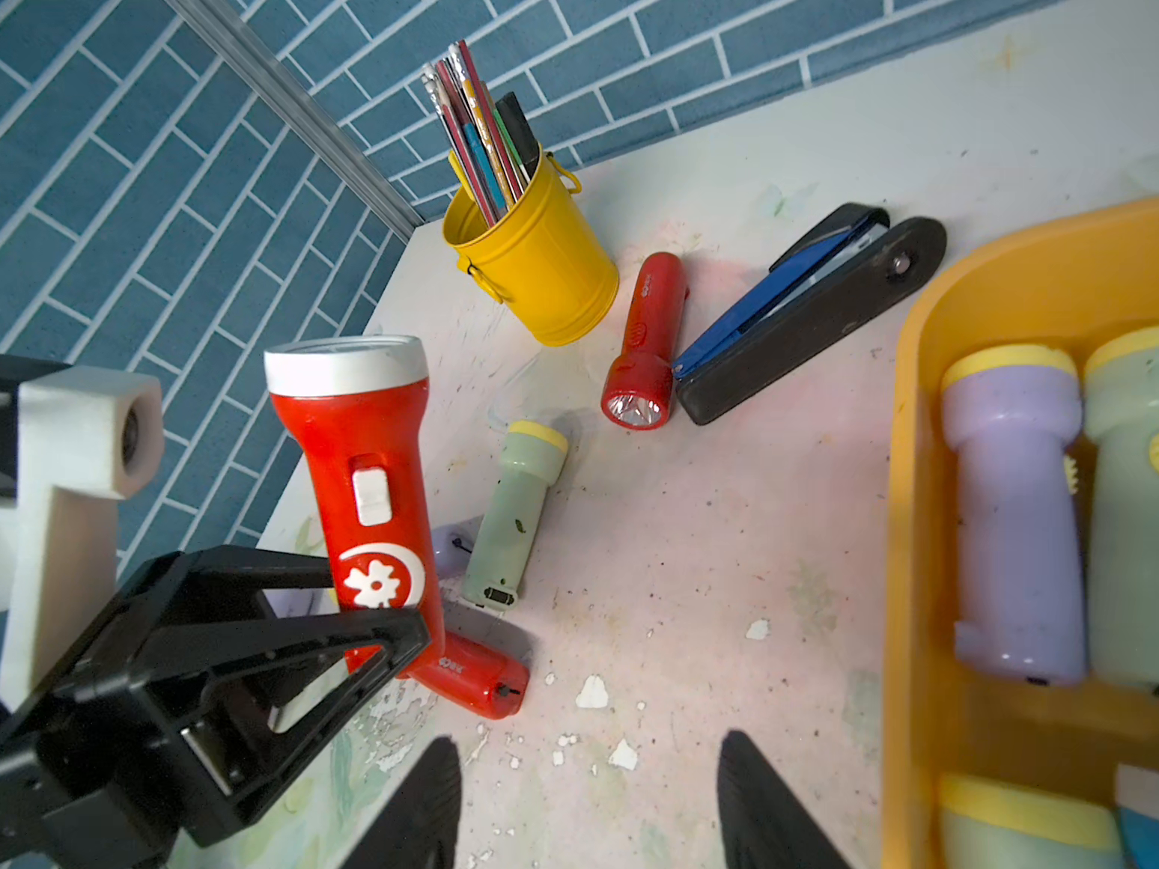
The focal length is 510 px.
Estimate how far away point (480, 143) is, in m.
0.37
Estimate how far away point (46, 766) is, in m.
0.13
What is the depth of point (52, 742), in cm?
13.5
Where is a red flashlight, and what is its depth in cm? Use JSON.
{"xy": [640, 376], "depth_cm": 32.5}
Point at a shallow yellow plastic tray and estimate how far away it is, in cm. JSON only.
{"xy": [1020, 297], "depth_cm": 21.3}
